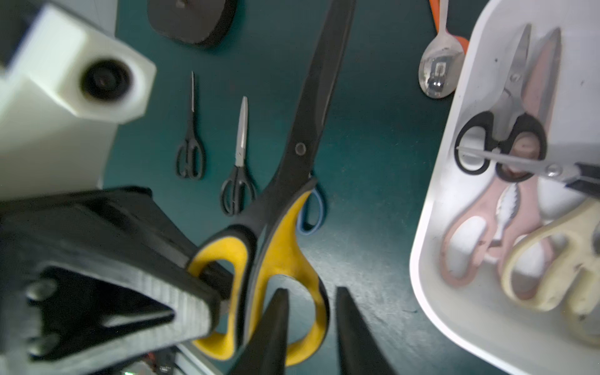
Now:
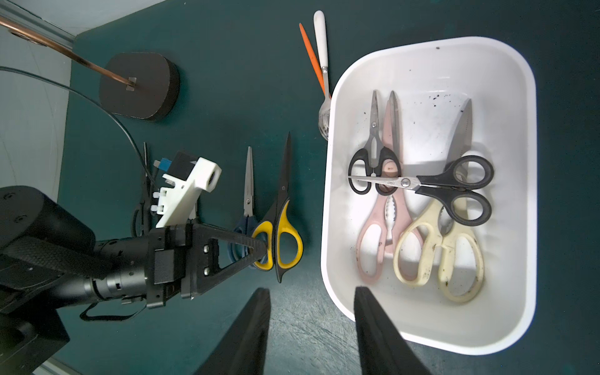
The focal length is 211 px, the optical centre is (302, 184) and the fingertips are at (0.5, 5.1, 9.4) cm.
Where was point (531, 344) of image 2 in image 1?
out of view
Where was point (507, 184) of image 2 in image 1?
out of view
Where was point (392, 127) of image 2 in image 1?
[544, 85]
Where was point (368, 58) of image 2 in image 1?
out of view
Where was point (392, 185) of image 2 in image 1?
[524, 169]
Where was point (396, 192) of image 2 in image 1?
[528, 181]
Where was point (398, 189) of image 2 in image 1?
[534, 177]
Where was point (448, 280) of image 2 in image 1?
[587, 313]
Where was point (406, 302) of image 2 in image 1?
[504, 322]
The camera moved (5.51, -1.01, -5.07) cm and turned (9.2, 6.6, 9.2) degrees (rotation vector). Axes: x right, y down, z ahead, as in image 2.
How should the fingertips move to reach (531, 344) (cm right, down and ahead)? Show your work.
Same point in image 1: out of view, so can't triangulate
Estimated depth ≈ 20.1 cm
Right of the camera ≈ 21.9 cm
Down from the camera ≈ 14.4 cm
From the fingertips = (right, down, depth) - fingertips = (21.9, 14.4, 20.1) - (0.5, 5.1, 9.4) = (21.4, 9.3, 10.7) cm
If I closed now, would that point be between the fingertips? no
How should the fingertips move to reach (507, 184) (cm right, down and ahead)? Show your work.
Same point in image 1: out of view, so can't triangulate
Estimated depth ≈ 18.6 cm
Right of the camera = (x - centre x) * depth / focal length = (507 - 302) * 18.6 / 211 = 18.1 cm
Down from the camera = (y - centre y) * depth / focal length = (184 - 184) * 18.6 / 211 = 0.0 cm
From the fingertips = (right, down, depth) - fingertips = (18.1, 0.0, 18.6) - (0.5, 5.1, 9.4) = (17.6, -5.1, 9.2) cm
If I closed now, would that point be between the fingertips? no
